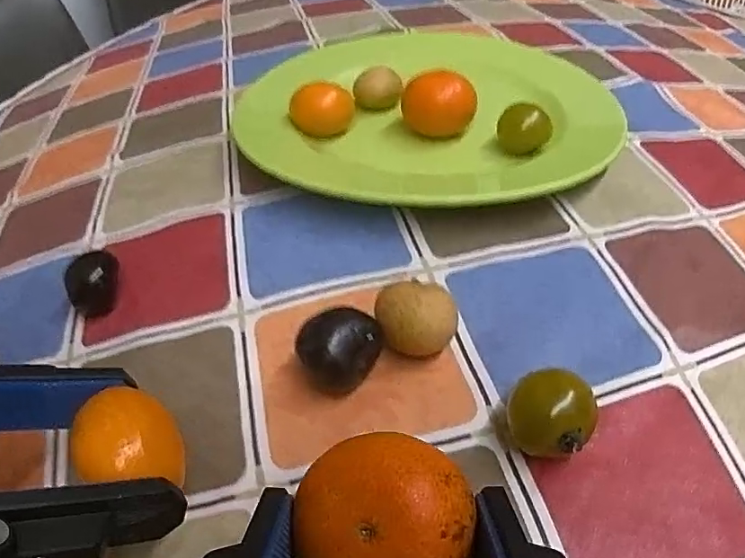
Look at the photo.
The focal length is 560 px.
1. Measure the width of the green fruit seen at (552, 412) from the image. I need it in millimetres. Number only.
28
2. Who's farther from the camera here, the small orange seen at (122, 432) or the green fruit seen at (552, 412)?
green fruit
